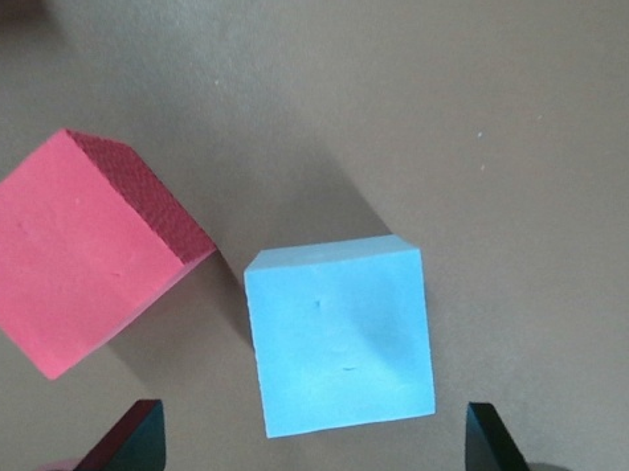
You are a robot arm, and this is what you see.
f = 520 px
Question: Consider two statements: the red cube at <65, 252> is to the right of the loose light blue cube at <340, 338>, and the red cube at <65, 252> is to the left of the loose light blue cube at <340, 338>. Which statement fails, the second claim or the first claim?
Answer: the first claim

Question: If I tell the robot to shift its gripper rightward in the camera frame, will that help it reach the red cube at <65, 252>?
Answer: no

